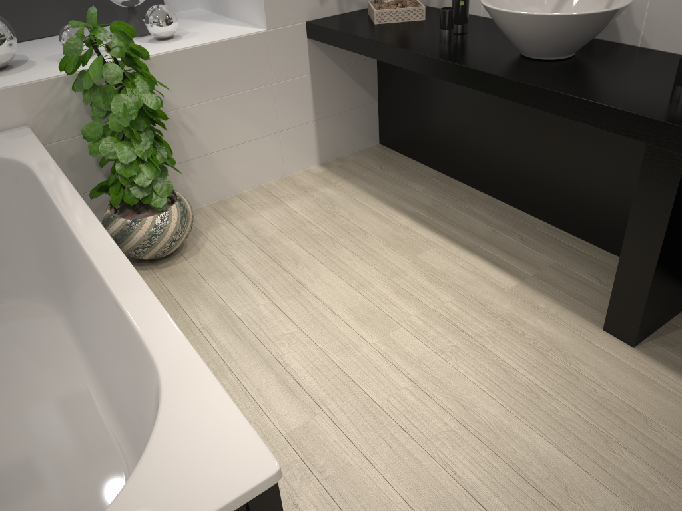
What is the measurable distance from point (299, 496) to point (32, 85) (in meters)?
2.01

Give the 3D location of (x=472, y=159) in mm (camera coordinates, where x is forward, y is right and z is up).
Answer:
(3166, 706, 412)

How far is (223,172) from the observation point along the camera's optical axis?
3.24 m

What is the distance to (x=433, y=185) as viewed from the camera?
3290 mm

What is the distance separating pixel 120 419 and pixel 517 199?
2100 mm

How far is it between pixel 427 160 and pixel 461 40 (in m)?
0.94

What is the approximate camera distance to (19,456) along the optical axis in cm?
185

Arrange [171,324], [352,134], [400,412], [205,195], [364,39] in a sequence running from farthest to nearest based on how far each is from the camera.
[352,134] > [205,195] > [364,39] > [400,412] > [171,324]

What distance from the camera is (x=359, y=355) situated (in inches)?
86.5

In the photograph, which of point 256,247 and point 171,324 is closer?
point 171,324

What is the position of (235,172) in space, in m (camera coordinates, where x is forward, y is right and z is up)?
(3.28, -0.59, 0.35)

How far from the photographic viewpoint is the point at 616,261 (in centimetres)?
260

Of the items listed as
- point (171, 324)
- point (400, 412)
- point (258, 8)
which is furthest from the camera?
point (258, 8)

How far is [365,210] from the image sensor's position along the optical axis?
3105 mm

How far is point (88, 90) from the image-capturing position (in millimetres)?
2411

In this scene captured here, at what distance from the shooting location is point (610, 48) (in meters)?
2.41

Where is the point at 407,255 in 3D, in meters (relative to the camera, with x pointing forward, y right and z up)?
(2.73, 0.31, -0.09)

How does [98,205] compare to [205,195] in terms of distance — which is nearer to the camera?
[98,205]

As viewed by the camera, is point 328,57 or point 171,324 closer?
point 171,324

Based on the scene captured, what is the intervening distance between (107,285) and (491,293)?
1.55 m

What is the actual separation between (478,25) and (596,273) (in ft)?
4.25

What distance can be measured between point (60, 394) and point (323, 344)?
0.94m

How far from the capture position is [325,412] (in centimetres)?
198
